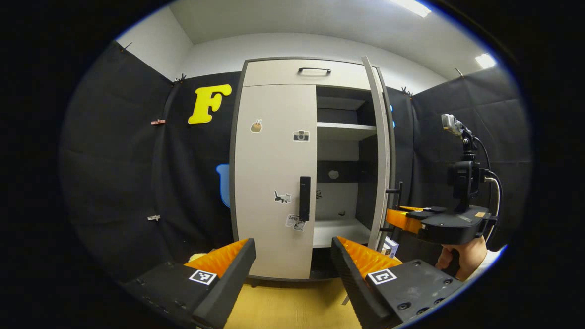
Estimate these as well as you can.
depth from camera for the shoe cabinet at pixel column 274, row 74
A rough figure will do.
49cm
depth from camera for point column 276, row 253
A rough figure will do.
48cm
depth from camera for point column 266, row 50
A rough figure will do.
105cm
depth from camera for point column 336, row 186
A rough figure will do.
78cm
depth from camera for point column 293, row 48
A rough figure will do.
110cm
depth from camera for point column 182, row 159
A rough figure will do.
83cm
